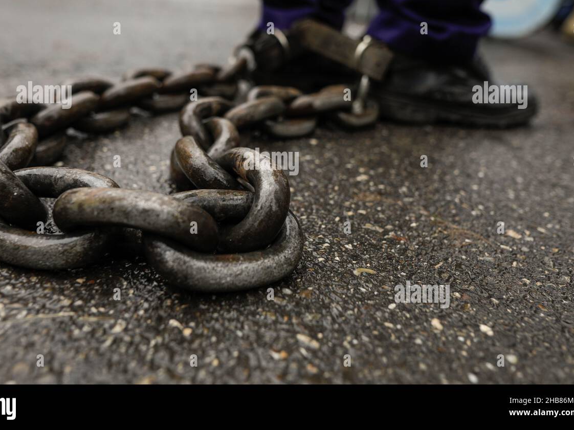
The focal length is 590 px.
the surface at x=436, y=319 to the dark metal link @ x=137, y=213 dist: 24.4cm
camera depth of the black boot @ x=450, y=95: 90.4cm
the surface at x=446, y=284 depth estimate: 51.2cm
3D dist the surface at x=497, y=91 to the black boot @ x=450, y=95: 8.8cm
the dark metal link @ x=137, y=213 distance from viewpoint: 41.6cm
depth offset the surface at x=497, y=91 relative to the surface at x=436, y=319: 46.6cm
the surface at x=45, y=113 depth (from camera): 63.0cm
line length the surface at x=45, y=113 to the surface at x=446, y=284: 43.9cm
